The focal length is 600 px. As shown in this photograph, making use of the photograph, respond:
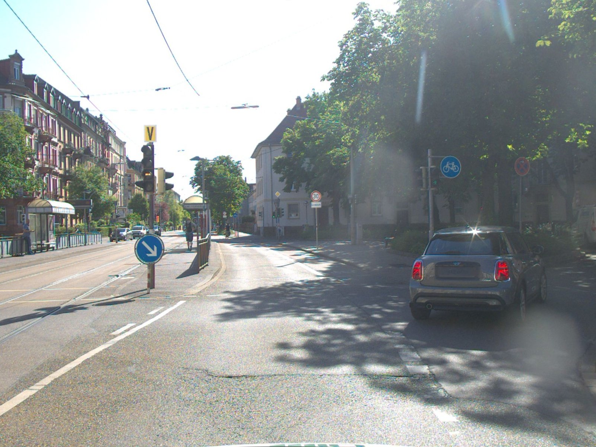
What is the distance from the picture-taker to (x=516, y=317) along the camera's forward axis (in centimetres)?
874

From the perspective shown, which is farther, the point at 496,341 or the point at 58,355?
the point at 496,341

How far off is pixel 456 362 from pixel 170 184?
9.36 metres

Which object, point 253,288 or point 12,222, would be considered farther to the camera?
point 12,222

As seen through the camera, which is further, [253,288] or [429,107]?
[429,107]

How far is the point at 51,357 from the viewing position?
6.83 metres

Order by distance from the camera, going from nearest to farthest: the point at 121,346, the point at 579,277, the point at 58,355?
the point at 58,355, the point at 121,346, the point at 579,277

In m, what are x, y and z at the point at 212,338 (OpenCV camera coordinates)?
(-1.17, 1.49, 8.20)

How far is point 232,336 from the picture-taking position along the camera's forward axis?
8.23 meters

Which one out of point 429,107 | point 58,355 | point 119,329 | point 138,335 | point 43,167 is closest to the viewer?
point 58,355

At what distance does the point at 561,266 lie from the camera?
19232mm

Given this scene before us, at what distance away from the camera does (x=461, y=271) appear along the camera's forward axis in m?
8.96

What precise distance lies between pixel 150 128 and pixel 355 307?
6.76 m

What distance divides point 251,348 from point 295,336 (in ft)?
2.98

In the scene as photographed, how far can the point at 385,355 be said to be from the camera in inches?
281

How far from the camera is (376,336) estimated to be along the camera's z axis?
8.15 metres

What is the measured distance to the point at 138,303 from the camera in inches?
461

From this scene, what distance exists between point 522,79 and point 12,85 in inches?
2247

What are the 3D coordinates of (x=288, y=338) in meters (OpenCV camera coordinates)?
(-0.13, 1.46, 8.06)

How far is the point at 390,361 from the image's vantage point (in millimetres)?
6837

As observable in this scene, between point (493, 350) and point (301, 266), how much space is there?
1448 cm

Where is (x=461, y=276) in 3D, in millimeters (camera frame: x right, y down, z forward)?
(2393, 743, 8853)

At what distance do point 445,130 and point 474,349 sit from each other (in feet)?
50.1
